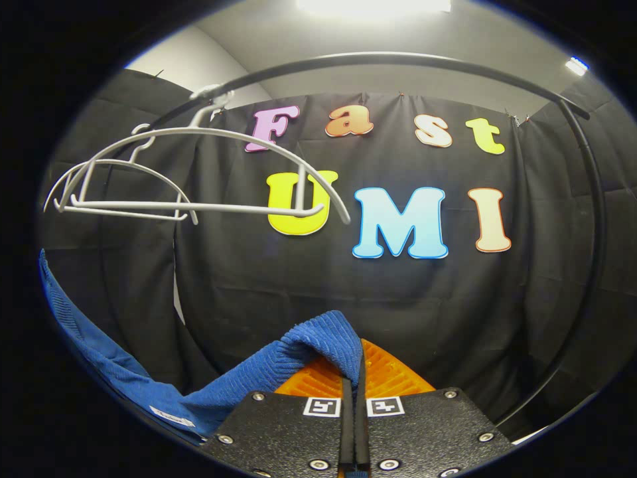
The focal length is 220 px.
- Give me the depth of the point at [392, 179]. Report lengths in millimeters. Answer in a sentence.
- The depth is 756 millimetres.
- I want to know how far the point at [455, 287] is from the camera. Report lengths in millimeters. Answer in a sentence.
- It's 635 millimetres away.
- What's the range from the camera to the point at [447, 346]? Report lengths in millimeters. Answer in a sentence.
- It's about 608 millimetres away.
